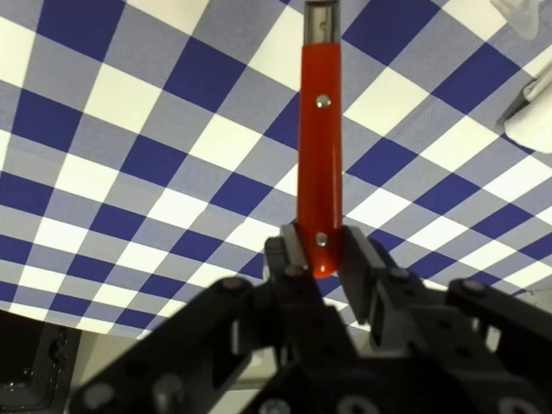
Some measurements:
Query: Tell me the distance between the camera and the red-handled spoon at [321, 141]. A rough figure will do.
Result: 6 in.
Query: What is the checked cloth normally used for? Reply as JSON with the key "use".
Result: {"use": "covering a table"}
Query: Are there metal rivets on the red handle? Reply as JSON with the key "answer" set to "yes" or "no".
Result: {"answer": "yes"}
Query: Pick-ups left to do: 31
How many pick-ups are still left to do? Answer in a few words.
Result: 31 pick-ups
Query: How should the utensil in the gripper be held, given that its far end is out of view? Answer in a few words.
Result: Firmly by its handle
